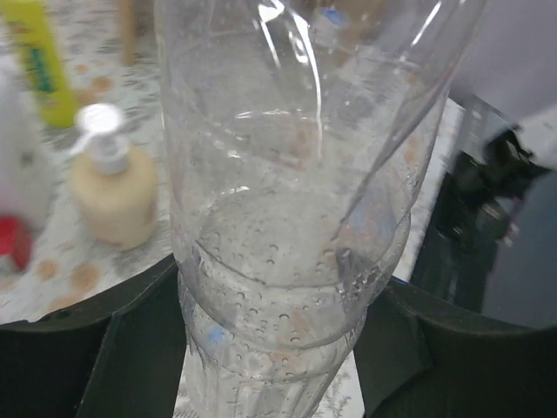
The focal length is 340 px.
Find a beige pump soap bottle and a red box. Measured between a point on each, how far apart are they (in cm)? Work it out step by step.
Beige pump soap bottle: pixel (113, 180), depth ≈ 29.2 cm
Red box: pixel (16, 241), depth ≈ 32.6 cm
Difference across the image ≈ 12.4 cm
Depth difference = 32.6 - 29.2 = 3.4 cm
Distance = √(difference across the image² + depth difference²) = √(12.4² + 3.4²) = 12.9 cm
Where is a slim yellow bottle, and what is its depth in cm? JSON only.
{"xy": [23, 15], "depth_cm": 31.1}
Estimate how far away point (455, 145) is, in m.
0.657
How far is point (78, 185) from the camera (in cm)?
29.3
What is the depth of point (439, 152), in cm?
63.3
